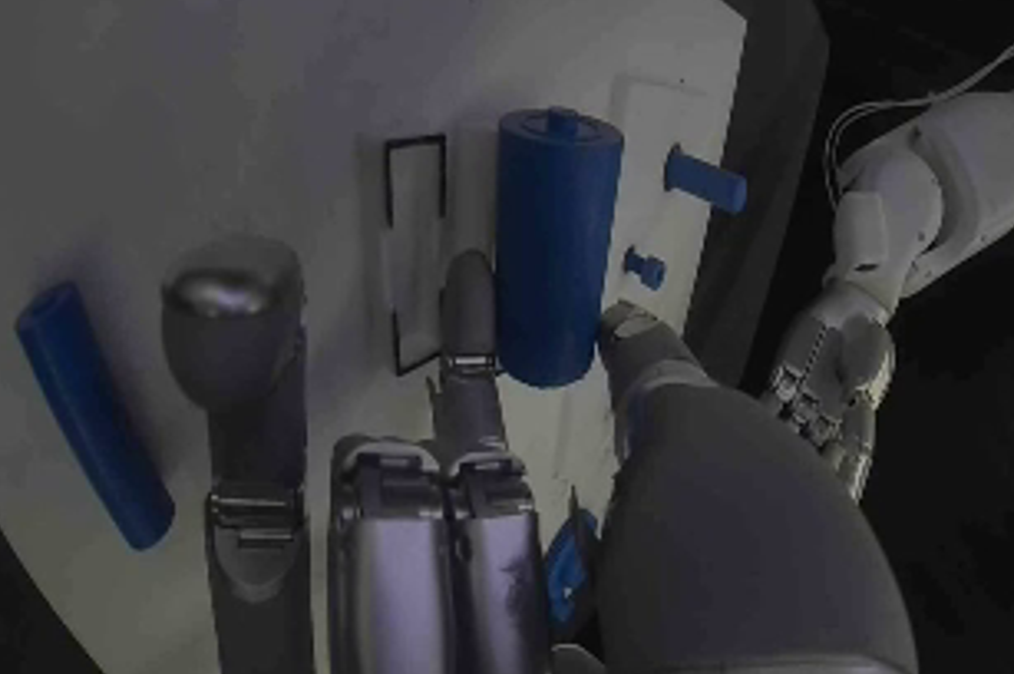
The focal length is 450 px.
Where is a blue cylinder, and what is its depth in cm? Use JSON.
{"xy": [559, 173], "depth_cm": 10.9}
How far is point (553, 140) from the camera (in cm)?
10.8
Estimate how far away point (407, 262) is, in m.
0.119
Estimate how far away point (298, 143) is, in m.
0.092
